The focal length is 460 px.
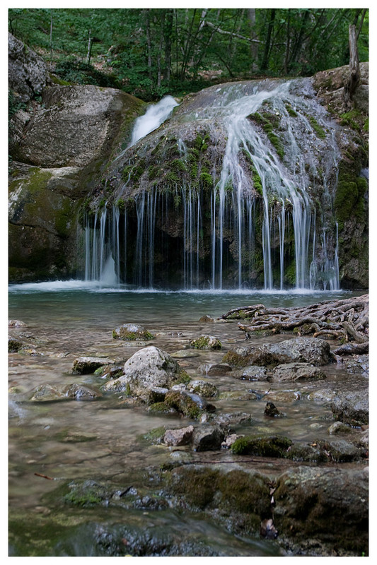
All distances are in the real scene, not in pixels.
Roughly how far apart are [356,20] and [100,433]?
17622 mm

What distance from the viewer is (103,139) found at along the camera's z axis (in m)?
15.8

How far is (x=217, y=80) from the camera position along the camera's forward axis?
20.4 metres

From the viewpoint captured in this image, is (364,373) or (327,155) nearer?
(364,373)

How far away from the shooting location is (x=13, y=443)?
8.29 feet

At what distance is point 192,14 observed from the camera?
2064cm

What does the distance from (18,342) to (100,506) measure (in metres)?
3.17

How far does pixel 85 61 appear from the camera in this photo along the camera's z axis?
68.0ft

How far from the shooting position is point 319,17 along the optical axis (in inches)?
767

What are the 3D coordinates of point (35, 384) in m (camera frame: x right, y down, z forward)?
(-1.20, 0.80, 3.57)

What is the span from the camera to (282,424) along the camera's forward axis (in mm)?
2852

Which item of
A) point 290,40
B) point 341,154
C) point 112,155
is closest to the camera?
point 341,154

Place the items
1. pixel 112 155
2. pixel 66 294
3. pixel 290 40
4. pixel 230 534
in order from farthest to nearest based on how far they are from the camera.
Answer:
1. pixel 290 40
2. pixel 112 155
3. pixel 66 294
4. pixel 230 534

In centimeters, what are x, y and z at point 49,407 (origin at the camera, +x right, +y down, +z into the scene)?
(-94, 85, 312)

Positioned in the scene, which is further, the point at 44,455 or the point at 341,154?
the point at 341,154

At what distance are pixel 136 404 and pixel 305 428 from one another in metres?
1.15

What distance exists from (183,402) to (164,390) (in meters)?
0.26

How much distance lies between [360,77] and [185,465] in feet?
49.6

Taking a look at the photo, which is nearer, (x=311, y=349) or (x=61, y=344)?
(x=311, y=349)

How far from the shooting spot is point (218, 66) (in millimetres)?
22812

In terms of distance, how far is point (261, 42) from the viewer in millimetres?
21281

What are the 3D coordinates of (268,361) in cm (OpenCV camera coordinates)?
(73, 73, 418)

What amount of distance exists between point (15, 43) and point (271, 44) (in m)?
11.5
